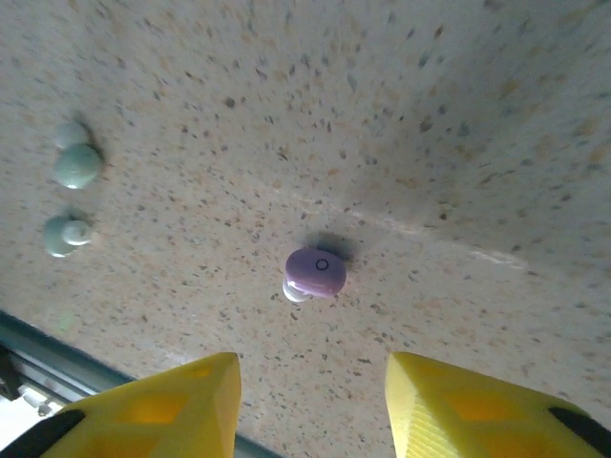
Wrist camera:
[request] From the wrist camera's view, if the gripper slides right, is it moving away from or toward the mint earbuds at (76, 164)?
[reply] away from
[request] Does a tool sliding straight from the mint earbuds at (76, 164) to the purple earbud at (315, 272) move toward the image's left edge?
[reply] no
